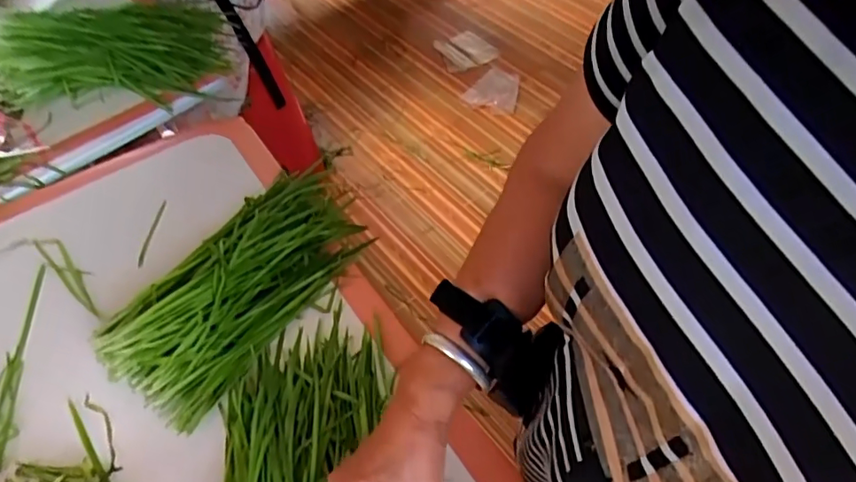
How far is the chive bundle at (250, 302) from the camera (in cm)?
63.9
